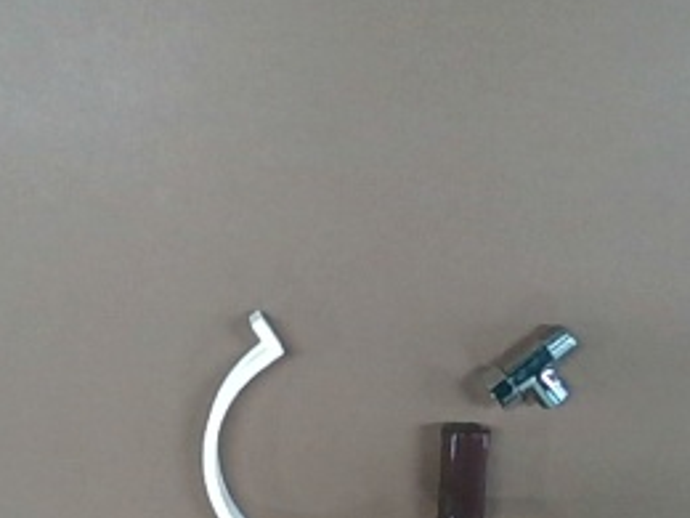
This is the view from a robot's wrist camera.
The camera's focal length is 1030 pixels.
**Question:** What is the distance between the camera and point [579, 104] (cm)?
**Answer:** 63.0 centimeters

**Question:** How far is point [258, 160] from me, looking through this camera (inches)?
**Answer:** 24.5 inches

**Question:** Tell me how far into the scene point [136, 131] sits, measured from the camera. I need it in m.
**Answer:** 0.618 meters

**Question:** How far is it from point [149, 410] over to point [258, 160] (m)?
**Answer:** 0.168 meters

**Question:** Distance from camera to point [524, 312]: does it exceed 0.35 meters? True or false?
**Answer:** true

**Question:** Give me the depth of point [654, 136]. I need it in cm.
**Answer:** 63.4 centimeters

